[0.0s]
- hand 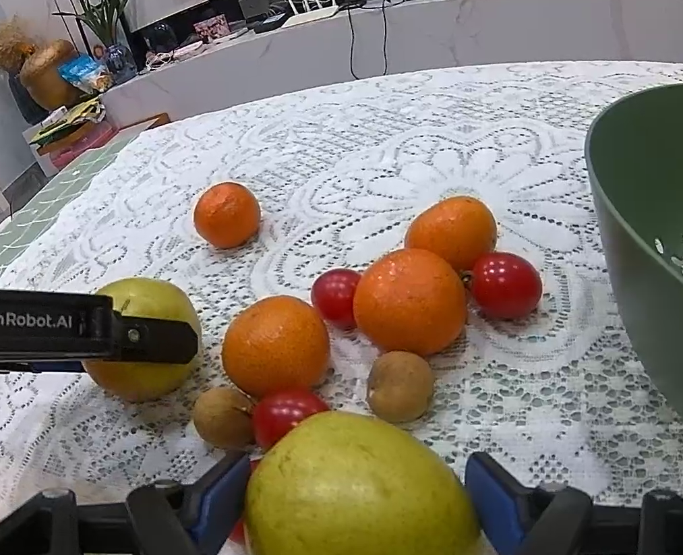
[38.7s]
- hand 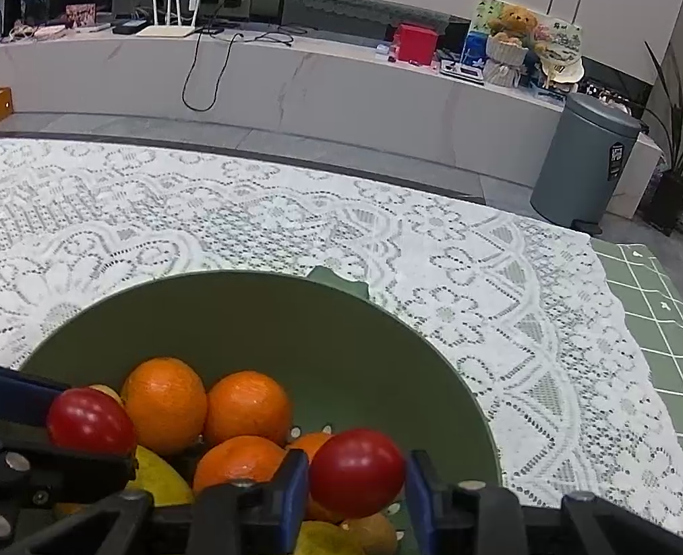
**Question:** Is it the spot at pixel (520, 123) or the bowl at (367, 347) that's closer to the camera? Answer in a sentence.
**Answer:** Between the spot at pixel (520, 123) and the bowl at (367, 347), the lens is nearest to the bowl at (367, 347).

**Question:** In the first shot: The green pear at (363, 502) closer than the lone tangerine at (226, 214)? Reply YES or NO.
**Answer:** YES

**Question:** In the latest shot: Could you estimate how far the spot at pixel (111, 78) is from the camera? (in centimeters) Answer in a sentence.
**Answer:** In camera coordinates, the spot at pixel (111, 78) has a depth of 161.8cm.

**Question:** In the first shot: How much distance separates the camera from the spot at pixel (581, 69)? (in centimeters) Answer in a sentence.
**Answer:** The spot at pixel (581, 69) has a depth from the camera of 43.5cm.

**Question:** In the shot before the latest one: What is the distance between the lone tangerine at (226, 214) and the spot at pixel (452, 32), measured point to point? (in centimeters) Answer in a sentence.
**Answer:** The estimated distance from the spot at pixel (452, 32) to the lone tangerine at (226, 214) is 146.9cm.

